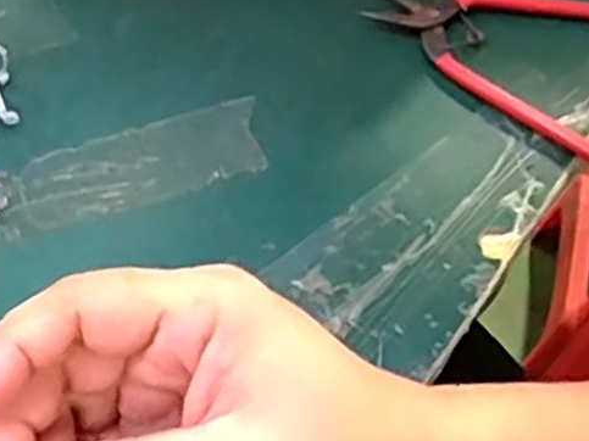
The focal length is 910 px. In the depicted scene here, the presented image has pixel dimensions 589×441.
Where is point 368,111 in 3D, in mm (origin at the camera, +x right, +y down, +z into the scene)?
(36, -52, 436)

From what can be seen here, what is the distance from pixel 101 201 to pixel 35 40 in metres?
0.104

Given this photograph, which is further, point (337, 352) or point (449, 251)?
point (449, 251)

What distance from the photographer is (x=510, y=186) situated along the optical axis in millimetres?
416

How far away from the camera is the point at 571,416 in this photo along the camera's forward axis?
0.273 m

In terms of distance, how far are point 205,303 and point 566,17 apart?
324 millimetres

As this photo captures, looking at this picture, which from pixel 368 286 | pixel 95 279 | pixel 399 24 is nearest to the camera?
pixel 95 279

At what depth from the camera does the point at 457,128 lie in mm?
433

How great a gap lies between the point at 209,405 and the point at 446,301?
0.575 ft

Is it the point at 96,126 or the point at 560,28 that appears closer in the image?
the point at 96,126

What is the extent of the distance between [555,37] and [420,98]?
86 mm

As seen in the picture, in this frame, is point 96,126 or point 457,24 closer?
point 96,126

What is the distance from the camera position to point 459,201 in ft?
1.340

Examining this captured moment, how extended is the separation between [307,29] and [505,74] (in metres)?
0.103

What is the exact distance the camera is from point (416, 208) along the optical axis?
405 mm

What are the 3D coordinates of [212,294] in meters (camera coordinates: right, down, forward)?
(-0.021, 0.019, 0.227)

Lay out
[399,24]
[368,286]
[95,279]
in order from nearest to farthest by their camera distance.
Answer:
[95,279], [368,286], [399,24]

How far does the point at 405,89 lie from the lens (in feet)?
1.453

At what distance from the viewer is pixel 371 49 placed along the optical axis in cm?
45.6

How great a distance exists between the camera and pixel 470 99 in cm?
44.2

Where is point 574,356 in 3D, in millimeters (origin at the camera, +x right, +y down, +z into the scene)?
(268, 130, 870)

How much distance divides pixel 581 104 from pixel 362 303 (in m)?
0.165

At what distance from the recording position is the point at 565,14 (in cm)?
47.3
